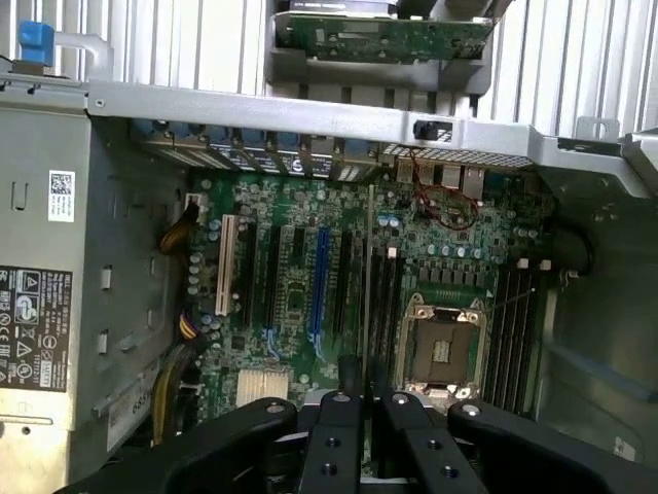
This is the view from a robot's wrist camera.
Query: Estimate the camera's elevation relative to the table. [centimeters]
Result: ~36.5 cm
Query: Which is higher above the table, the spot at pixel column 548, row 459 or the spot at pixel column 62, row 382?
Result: the spot at pixel column 548, row 459
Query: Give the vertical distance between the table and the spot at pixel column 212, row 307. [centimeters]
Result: ~0.0 cm
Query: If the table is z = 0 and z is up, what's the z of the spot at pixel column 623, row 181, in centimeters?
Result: ~14.4 cm
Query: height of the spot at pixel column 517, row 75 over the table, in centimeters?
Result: ~0.0 cm
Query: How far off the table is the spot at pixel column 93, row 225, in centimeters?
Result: ~14.2 cm
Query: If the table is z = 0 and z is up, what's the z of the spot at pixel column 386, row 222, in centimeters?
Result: ~1.6 cm
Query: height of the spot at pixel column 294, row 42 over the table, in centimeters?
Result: ~3.6 cm
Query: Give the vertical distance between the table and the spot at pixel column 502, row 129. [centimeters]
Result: ~16.2 cm
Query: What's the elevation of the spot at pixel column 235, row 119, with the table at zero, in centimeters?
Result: ~16.0 cm
